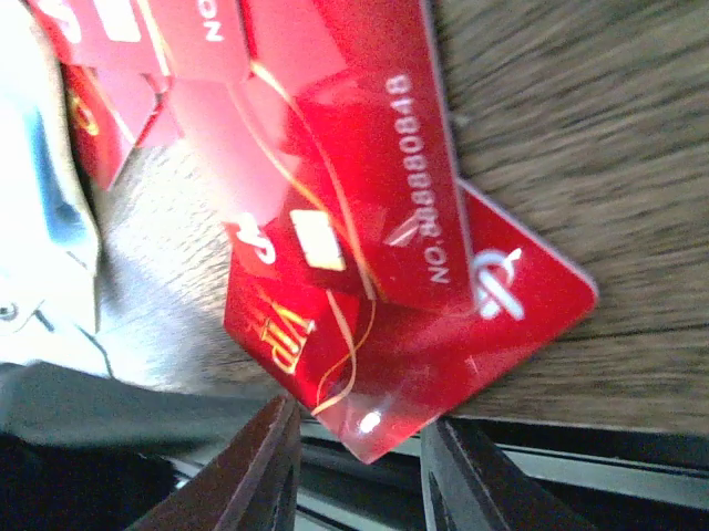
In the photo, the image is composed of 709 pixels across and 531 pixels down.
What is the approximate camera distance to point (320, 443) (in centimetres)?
17.1

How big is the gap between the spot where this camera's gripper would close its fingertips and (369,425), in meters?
0.003

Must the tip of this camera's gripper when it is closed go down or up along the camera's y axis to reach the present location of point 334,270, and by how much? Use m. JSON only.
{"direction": "up", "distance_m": 0.034}

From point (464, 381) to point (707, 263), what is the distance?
0.037 m

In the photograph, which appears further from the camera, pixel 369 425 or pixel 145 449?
pixel 145 449

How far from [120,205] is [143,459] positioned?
85 millimetres

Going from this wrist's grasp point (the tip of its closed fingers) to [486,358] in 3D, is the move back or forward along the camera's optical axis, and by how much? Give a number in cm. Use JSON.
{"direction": "back", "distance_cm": 3.2}

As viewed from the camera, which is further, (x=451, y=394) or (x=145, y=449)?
(x=145, y=449)

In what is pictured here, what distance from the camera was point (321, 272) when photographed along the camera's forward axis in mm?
76

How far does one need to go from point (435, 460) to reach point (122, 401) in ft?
0.270

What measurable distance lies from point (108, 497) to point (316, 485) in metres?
0.068

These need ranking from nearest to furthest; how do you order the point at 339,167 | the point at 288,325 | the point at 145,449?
the point at 339,167 → the point at 288,325 → the point at 145,449

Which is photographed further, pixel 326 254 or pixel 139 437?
pixel 139 437

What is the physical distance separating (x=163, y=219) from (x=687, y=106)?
0.104 metres

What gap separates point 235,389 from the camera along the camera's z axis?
0.148m

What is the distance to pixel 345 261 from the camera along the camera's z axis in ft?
0.230

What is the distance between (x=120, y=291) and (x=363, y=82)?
0.152 metres

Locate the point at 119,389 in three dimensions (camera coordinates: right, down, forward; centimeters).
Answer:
(-6.3, 3.4, 11.6)

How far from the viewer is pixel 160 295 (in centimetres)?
14.1

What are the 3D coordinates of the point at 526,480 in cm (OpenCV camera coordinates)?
(2.4, 3.0, 5.9)

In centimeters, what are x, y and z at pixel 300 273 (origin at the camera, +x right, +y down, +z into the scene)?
(-1.0, 0.2, 8.0)

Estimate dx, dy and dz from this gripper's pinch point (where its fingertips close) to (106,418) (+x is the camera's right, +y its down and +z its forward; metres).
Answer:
(-0.065, 0.005, 0.015)

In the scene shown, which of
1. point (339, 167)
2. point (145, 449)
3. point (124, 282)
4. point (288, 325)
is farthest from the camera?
point (124, 282)

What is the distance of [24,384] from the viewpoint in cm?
11.5

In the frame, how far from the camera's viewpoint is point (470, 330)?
62 mm

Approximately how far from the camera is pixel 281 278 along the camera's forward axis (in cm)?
8.5

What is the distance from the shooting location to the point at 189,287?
0.121 meters
